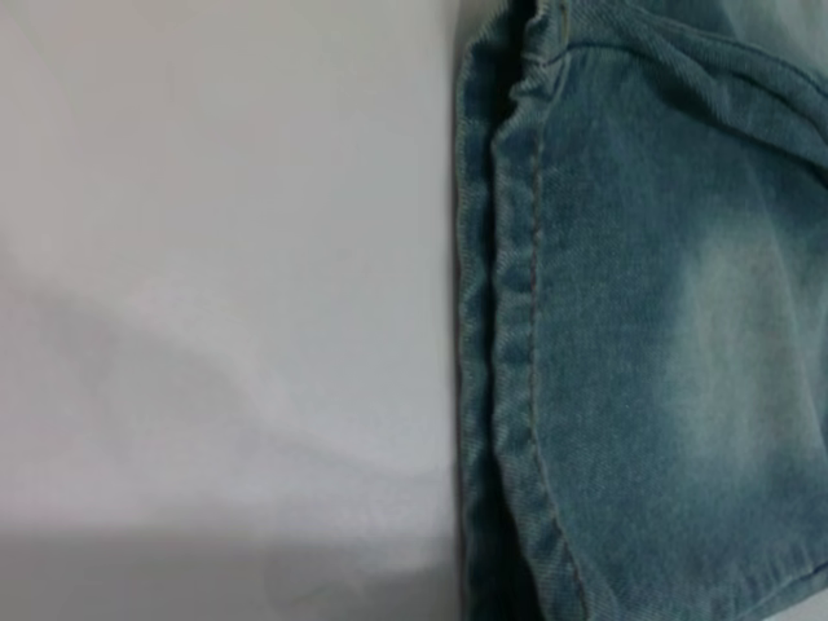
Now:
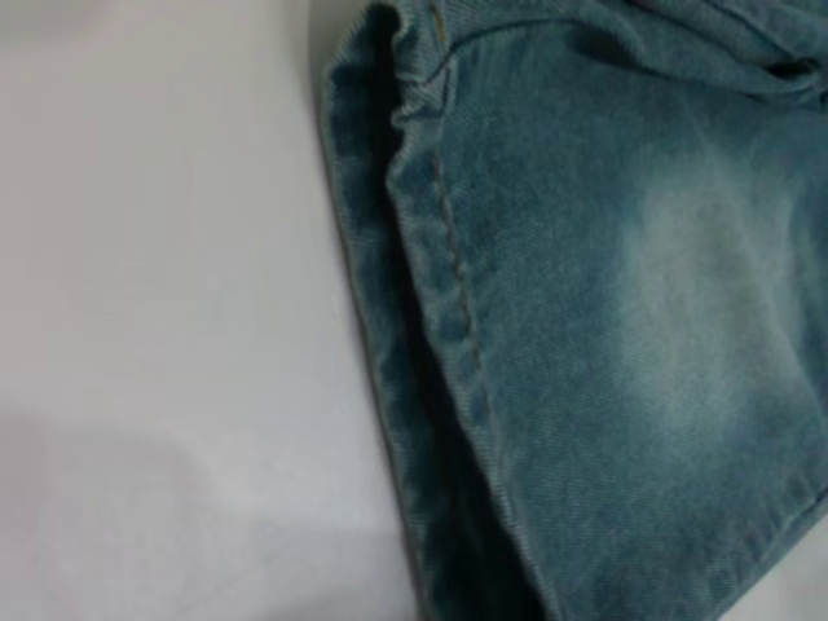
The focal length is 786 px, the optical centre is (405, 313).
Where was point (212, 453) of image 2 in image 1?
[326, 426]
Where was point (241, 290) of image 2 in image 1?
[365, 297]
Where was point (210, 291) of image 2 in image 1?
[343, 294]
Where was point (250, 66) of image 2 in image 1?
[398, 116]
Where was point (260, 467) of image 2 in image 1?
[358, 445]
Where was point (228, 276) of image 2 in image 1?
[357, 284]
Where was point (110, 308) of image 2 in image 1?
[271, 296]
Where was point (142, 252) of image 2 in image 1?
[300, 255]
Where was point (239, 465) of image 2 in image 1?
[344, 440]
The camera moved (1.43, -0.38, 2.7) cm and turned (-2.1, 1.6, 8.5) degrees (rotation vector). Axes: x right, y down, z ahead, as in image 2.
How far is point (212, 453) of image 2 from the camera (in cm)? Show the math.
Same point in image 1: (326, 426)
Lens distortion: small
With the camera's turn undone = (326, 426) rotated by (2.1, -1.6, -8.5) degrees = (320, 409)
Parallax in x = 320 - 212 = 108 px
Pixels from centre = 320 - 405 = -85 px
Depth = (focal length * move right - pixels from centre * move ahead) / parallax = (786 * 1.43 - (-85) * 2.7) / 108 = (1123.98 - (-229.5)) / 108 = 1353.48 / 108 = 12.5 cm
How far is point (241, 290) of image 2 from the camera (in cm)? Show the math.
Same point in image 1: (365, 297)
Lens distortion: small
With the camera's turn undone = (365, 297) rotated by (2.1, -1.6, -8.5) degrees = (339, 276)
Parallax in x = 339 - 241 = 98 px
Pixels from centre = 339 - 405 = -66 px
Depth = (focal length * move right - pixels from centre * move ahead) / parallax = (786 * 1.43 - (-66) * 2.7) / 98 = (1123.98 - (-178.2)) / 98 = 1302.18 / 98 = 13.3 cm
